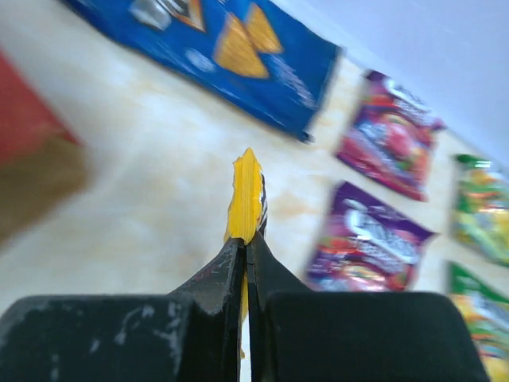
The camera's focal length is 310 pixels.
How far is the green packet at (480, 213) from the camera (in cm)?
45.7
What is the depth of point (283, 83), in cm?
37.4
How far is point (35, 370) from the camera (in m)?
0.029
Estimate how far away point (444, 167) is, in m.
0.460
